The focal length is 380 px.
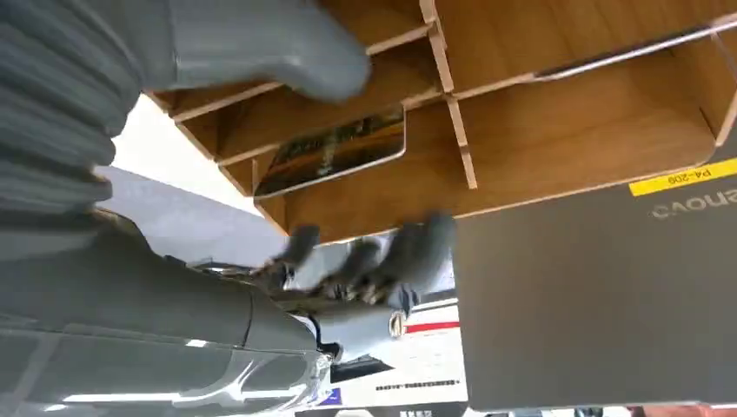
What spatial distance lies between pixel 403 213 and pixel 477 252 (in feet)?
0.481

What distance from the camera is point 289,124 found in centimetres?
15.6

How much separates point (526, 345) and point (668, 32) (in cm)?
20.6

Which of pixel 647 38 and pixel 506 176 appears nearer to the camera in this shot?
pixel 647 38

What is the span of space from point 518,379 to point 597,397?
4.5 cm

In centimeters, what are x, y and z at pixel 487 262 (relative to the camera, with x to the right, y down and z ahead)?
(9.5, 4.2, 30.3)

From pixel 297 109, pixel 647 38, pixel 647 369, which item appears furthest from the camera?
pixel 647 369

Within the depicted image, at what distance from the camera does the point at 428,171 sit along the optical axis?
0.625 ft

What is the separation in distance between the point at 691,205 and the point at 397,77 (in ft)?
0.782

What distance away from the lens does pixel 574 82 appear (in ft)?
0.571

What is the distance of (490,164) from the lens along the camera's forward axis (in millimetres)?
178

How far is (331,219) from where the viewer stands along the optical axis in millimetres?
204

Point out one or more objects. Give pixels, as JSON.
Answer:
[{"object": "card", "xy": [333, 152]}]

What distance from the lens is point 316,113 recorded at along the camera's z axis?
153 millimetres

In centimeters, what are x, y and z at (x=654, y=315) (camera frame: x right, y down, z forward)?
(17.7, 6.5, 23.1)

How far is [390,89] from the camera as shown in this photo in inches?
5.75

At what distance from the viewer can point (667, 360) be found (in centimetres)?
21.7

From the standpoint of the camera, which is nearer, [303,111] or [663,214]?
[303,111]
